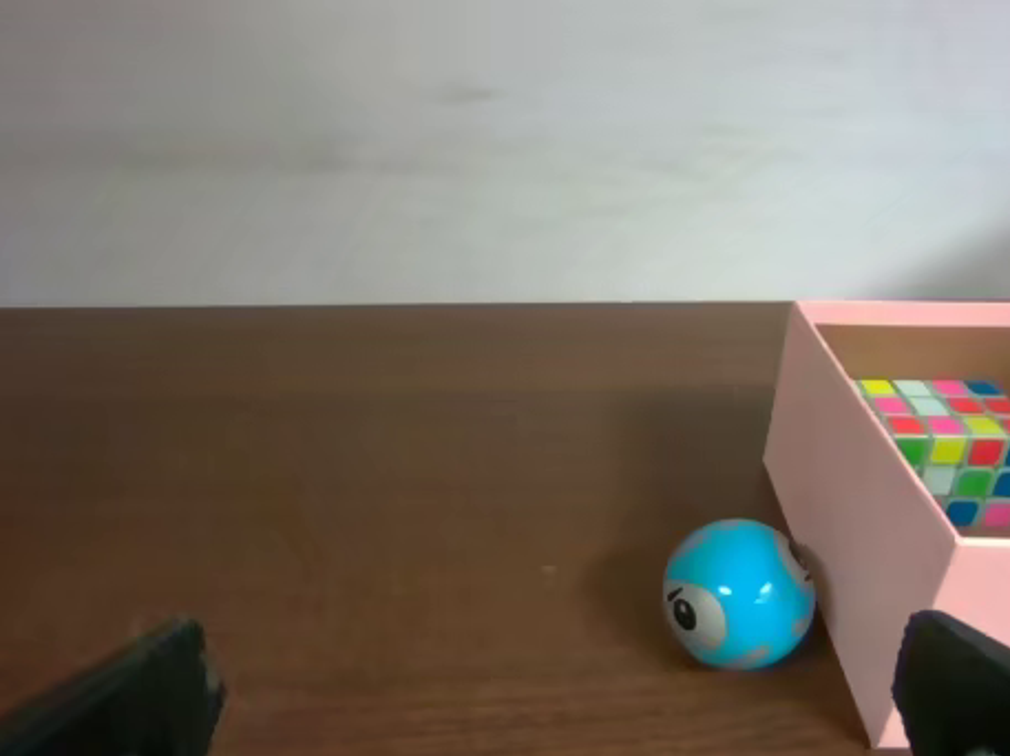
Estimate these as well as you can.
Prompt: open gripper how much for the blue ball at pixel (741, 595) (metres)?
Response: My estimate is 0.058 m.

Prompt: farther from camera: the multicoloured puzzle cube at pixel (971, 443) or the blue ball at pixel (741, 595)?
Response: My answer is the multicoloured puzzle cube.

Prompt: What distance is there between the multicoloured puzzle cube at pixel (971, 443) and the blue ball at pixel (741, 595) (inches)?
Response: ~6.3 in

